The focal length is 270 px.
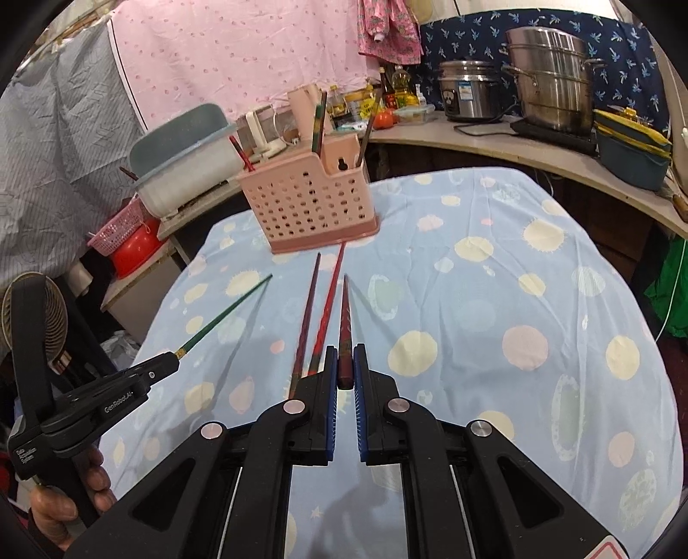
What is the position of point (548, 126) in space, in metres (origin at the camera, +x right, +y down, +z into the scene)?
(0.582, -0.468, 0.490)

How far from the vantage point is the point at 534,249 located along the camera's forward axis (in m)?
0.274

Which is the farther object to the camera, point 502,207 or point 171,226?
point 171,226

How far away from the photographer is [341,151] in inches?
14.50

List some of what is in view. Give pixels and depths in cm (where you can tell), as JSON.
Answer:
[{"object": "dark red chopstick", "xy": [345, 327]}, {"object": "rice cooker", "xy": [471, 90], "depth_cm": 68.9}, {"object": "steel pot", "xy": [555, 78]}]

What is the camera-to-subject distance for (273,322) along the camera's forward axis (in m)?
0.318

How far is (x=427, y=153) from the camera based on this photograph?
0.829 m

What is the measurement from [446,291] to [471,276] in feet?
0.121

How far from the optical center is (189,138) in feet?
2.564

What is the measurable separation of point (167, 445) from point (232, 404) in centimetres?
10.1

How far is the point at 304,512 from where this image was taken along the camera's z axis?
146 millimetres

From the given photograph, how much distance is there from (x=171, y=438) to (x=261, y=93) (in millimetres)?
1234

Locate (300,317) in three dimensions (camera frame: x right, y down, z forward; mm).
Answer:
(-54, 33, 311)

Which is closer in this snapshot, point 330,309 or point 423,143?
point 330,309

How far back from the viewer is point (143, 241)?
74.3cm

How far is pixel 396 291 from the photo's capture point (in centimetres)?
29.9

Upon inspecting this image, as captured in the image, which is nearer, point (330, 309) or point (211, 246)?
point (330, 309)

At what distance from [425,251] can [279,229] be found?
0.229m
